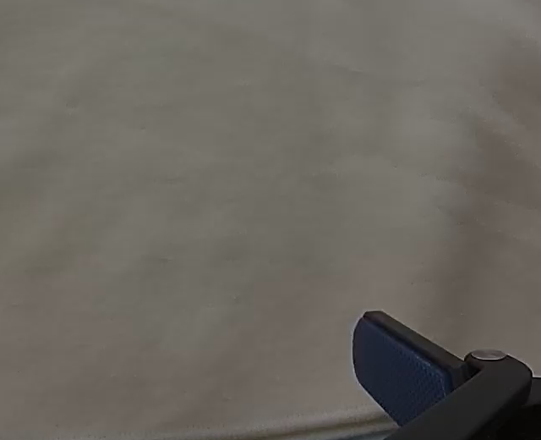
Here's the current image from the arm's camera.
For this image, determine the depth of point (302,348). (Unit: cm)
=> 22.2 centimetres
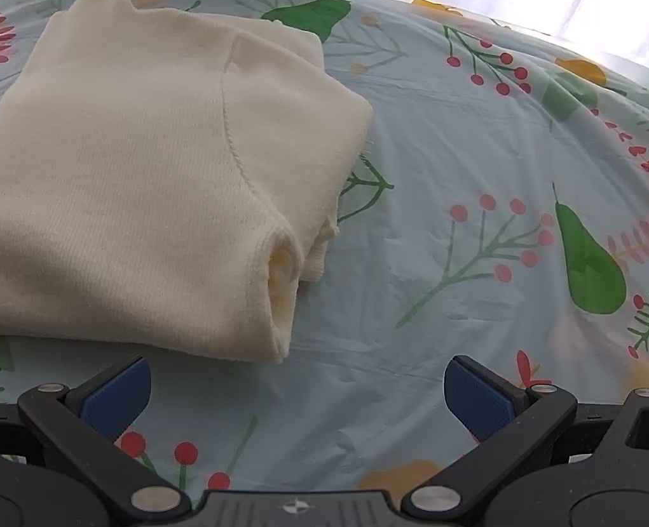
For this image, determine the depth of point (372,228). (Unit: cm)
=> 27.1 centimetres
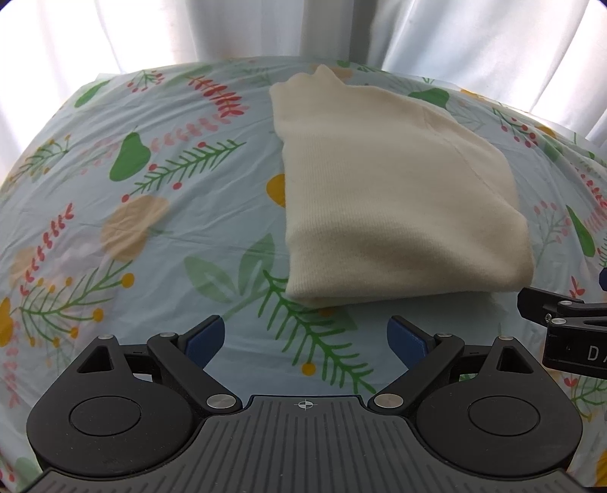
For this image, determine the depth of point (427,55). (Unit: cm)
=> 36.8 centimetres
